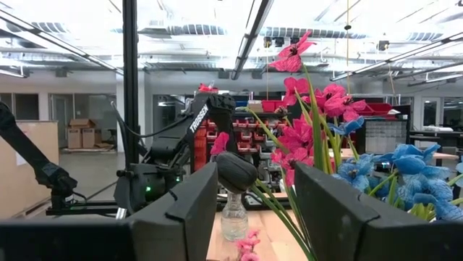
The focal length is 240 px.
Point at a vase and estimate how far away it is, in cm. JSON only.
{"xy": [234, 220], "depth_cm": 59.9}
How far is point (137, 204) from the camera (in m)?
0.375
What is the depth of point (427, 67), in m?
4.881
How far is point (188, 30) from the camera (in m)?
3.614
